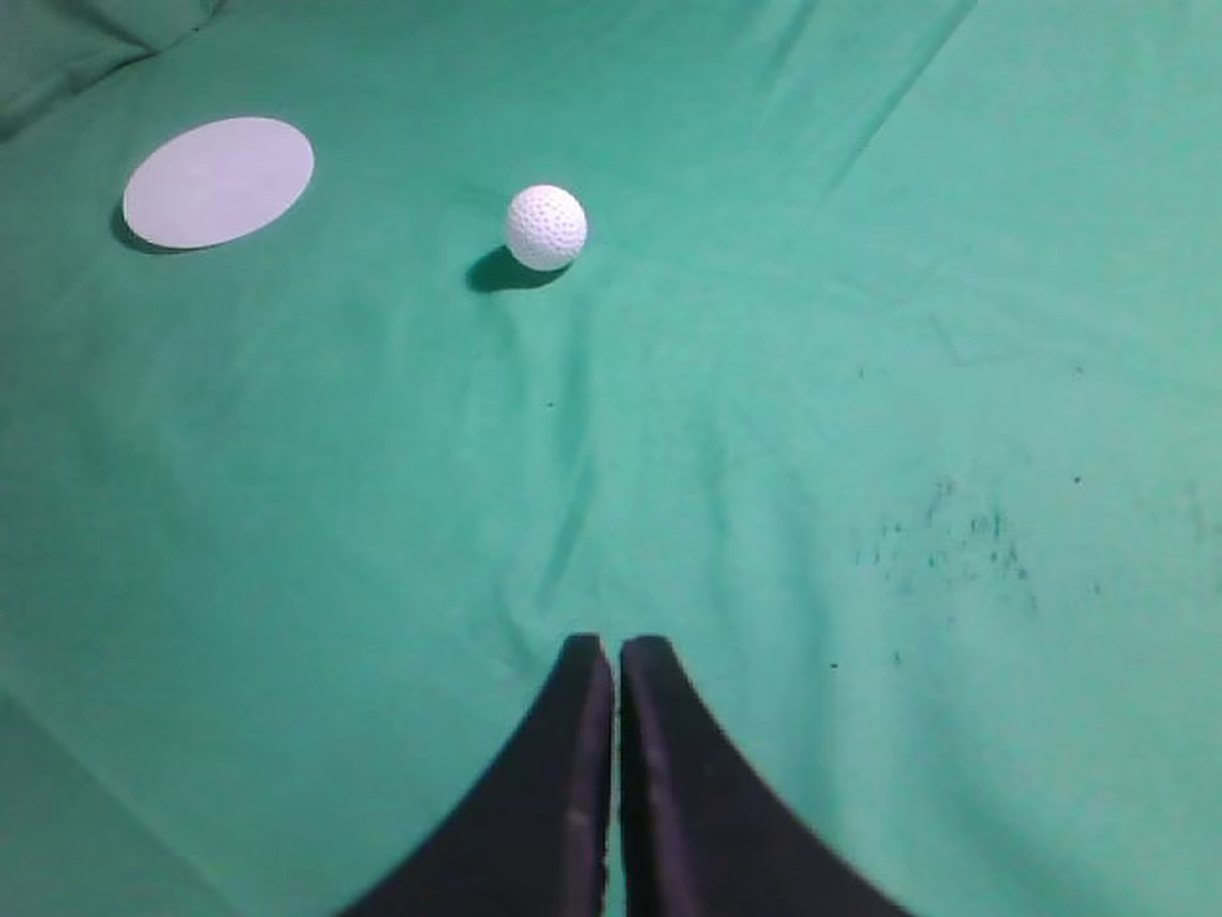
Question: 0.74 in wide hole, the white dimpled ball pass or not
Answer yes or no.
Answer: No.

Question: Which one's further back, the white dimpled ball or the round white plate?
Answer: round white plate

